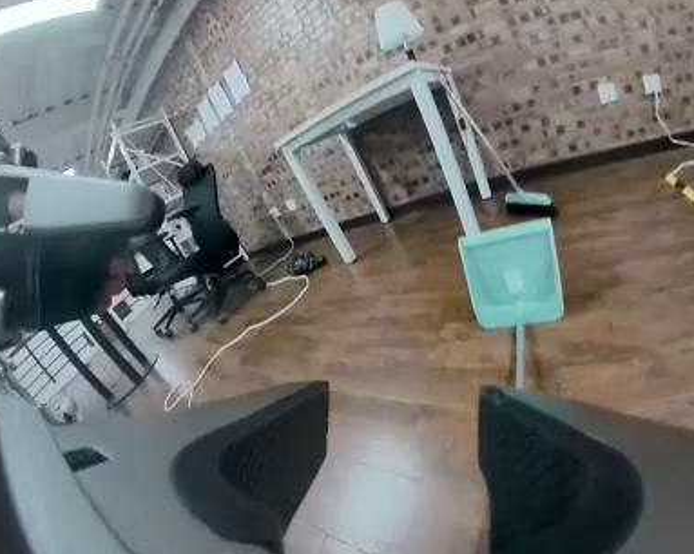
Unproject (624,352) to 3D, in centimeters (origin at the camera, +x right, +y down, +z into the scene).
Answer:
(52.3, 16.8, 35.7)

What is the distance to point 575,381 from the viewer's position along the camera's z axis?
0.392 m

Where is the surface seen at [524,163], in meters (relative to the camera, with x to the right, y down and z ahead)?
(0.926, -0.599, 1.165)

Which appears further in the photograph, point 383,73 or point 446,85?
point 383,73

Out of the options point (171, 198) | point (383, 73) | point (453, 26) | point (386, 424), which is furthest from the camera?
point (171, 198)

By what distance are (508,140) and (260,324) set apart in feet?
5.254

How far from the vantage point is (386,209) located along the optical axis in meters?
1.784

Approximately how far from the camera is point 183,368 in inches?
56.30

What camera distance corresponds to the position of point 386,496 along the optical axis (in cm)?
43.7

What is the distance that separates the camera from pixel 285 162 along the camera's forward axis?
2.019 m

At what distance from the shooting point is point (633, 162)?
0.794 meters

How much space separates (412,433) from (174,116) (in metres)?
3.300

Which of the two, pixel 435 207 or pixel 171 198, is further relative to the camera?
pixel 171 198

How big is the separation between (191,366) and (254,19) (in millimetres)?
2184

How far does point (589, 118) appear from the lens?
84.8cm

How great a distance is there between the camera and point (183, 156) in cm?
258.7

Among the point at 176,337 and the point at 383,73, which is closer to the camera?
the point at 383,73

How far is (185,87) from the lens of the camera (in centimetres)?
209.5

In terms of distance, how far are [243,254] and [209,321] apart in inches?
51.78

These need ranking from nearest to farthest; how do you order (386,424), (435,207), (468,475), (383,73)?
(468,475)
(386,424)
(383,73)
(435,207)

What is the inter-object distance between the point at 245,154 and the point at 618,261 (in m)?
2.531

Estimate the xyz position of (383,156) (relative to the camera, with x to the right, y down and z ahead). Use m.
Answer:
(0.205, -0.747, 1.582)

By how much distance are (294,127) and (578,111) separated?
1.771 metres
